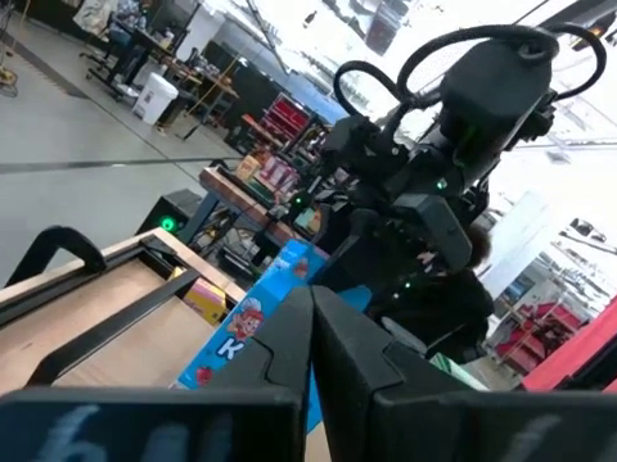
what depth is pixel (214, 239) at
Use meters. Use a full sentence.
The camera is separated from pixel (214, 239) by 2.870 meters.
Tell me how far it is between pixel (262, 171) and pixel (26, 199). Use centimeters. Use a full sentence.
Measured in 3D, the distance from pixel (262, 171) to pixel (26, 199) is 137.4 centimeters.
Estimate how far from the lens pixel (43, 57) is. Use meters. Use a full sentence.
Pixel (43, 57) appears at a camera distance of 4.626 meters.
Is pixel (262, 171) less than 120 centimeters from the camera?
no
